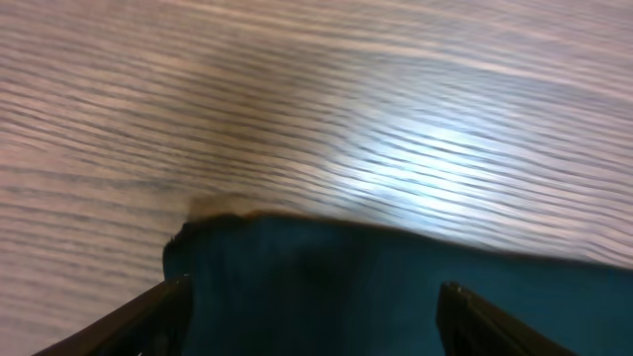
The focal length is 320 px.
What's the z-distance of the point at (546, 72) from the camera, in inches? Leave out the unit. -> 6
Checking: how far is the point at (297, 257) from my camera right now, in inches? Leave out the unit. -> 6
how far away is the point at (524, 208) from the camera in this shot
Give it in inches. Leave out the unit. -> 6
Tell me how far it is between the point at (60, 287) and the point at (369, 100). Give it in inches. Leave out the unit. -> 7
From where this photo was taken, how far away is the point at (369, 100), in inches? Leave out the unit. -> 6
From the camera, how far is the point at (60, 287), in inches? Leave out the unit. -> 6
